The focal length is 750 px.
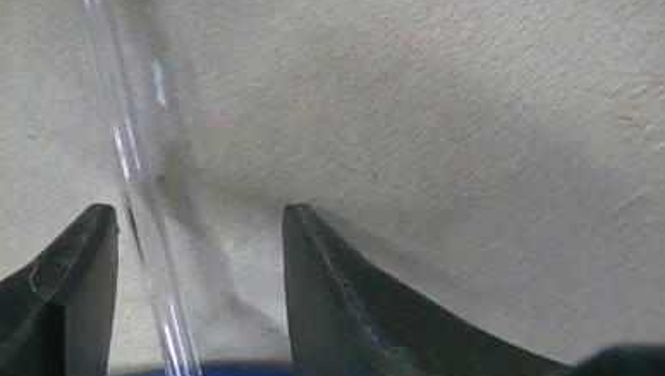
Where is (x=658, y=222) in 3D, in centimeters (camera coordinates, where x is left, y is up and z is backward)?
(-5.8, -0.6, -14.7)

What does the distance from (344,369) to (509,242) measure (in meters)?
0.075

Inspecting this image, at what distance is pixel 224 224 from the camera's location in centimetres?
15.8

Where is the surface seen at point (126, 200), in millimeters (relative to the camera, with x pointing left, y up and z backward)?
(45, -3, -159)

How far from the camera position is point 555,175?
0.479 ft

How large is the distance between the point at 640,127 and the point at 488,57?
2.9cm

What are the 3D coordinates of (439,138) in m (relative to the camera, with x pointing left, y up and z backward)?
(-0.019, 0.010, -0.146)

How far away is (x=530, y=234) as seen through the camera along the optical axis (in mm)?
151

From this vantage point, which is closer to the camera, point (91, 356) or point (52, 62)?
point (91, 356)

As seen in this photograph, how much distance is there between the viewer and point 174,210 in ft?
0.519

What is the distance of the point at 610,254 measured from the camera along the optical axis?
0.496 feet

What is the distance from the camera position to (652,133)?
0.141 m

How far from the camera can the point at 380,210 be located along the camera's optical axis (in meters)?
0.153

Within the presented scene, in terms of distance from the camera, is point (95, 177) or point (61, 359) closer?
point (61, 359)

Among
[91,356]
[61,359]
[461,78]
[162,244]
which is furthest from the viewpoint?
[162,244]

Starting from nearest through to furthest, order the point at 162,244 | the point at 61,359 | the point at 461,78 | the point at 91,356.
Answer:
the point at 61,359
the point at 91,356
the point at 461,78
the point at 162,244

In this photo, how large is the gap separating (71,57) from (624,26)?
4.07 inches

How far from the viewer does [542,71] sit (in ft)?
0.455

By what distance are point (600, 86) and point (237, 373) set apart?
9.7 cm

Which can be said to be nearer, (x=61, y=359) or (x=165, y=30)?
(x=61, y=359)

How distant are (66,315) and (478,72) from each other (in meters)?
0.086

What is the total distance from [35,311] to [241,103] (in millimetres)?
71

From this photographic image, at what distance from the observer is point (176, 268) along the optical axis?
0.164m
